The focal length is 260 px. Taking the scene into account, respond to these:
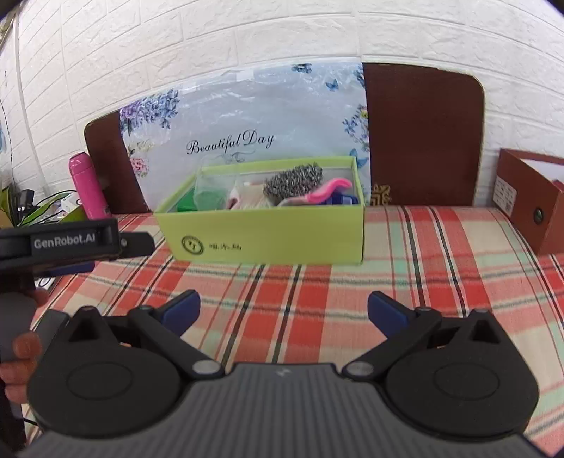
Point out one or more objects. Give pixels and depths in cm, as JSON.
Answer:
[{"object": "lime green box", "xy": [267, 240], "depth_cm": 32.4}, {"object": "steel wool scrubber", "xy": [293, 180], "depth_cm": 32.7}]

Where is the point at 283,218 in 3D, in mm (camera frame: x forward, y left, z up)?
(300, 0, 12)

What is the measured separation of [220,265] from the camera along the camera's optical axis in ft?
1.19

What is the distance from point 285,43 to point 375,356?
438 millimetres

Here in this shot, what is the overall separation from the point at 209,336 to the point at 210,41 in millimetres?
458

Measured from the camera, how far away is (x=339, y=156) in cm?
41.0

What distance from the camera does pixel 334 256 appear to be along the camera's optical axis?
32.3cm

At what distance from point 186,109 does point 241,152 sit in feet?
0.43

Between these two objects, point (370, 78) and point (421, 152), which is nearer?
point (370, 78)

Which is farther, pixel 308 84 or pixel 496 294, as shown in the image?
pixel 308 84

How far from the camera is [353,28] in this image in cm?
30.9

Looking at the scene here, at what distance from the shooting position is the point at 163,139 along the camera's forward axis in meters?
0.45

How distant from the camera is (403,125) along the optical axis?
0.36 m

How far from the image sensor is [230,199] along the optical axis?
34.8 centimetres

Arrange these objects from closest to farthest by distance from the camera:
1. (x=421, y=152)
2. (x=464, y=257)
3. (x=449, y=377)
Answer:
(x=449, y=377)
(x=464, y=257)
(x=421, y=152)

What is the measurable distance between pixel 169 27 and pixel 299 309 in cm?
52.5

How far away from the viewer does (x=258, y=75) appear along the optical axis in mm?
364

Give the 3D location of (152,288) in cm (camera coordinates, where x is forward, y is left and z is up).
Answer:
(33.9, 18.9, -8.5)
